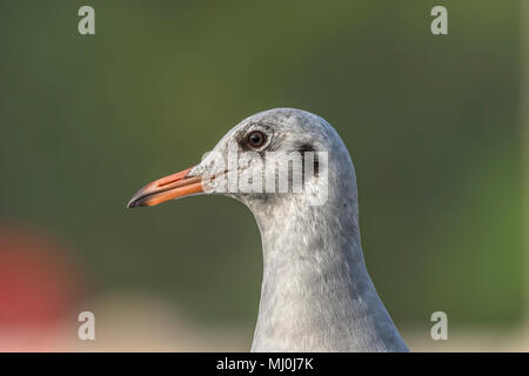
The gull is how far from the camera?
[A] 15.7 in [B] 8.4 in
A
